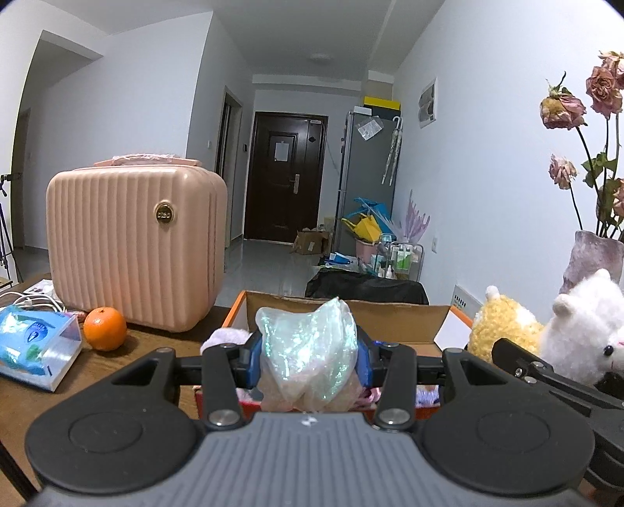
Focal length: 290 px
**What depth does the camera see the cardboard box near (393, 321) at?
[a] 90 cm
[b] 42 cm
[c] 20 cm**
[b] 42 cm

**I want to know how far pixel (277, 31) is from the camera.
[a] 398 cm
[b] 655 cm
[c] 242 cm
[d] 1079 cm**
[c] 242 cm

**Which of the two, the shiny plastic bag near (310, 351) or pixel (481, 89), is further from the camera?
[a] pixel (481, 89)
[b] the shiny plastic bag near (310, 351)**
[a] pixel (481, 89)

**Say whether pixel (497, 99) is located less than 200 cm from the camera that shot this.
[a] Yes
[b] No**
[a] Yes

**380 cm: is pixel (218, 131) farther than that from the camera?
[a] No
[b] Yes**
[a] No

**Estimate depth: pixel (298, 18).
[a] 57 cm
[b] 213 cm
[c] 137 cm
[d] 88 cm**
[b] 213 cm

